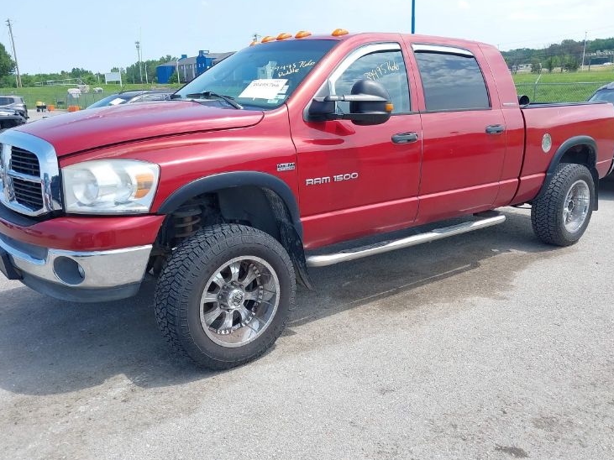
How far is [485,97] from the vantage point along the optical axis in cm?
499

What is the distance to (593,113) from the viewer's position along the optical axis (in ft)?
19.5

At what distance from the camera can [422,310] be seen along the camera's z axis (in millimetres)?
4372

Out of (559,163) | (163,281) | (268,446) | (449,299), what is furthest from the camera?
(559,163)

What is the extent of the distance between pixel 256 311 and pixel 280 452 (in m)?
1.11

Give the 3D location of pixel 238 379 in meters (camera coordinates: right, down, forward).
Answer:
(-0.40, 0.87, 3.37)

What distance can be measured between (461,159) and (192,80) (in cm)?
237

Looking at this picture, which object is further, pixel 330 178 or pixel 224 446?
pixel 330 178

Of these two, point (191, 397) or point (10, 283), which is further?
point (10, 283)

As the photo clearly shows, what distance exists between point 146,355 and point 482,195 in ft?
10.1

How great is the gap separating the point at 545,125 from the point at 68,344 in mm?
4445

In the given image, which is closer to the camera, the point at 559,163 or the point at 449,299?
the point at 449,299

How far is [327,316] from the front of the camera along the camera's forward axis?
14.0 ft

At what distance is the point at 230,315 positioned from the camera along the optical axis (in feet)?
11.5

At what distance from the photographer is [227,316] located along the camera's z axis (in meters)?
3.49

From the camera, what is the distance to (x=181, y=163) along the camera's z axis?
10.5 feet

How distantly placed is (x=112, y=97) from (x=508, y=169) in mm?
10880

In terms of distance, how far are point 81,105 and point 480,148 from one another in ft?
135

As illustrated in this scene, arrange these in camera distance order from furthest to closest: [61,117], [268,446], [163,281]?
[61,117] → [163,281] → [268,446]

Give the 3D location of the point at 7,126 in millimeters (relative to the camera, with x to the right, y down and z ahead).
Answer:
(-8895, -3077, 17066)

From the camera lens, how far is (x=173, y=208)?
3.19m

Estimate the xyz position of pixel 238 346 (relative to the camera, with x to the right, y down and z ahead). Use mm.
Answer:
(-407, 696, 3463)

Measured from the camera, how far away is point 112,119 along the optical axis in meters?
3.41
